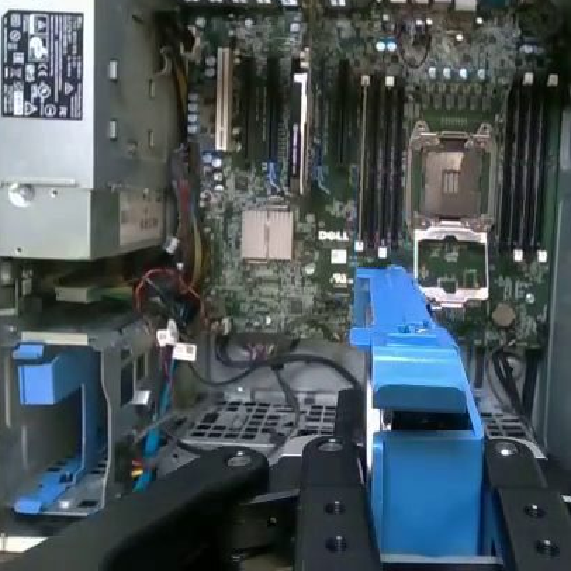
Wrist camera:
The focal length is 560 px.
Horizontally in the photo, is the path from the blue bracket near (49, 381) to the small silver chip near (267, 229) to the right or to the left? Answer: right
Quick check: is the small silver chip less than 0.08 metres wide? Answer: yes
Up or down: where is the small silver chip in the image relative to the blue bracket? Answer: up
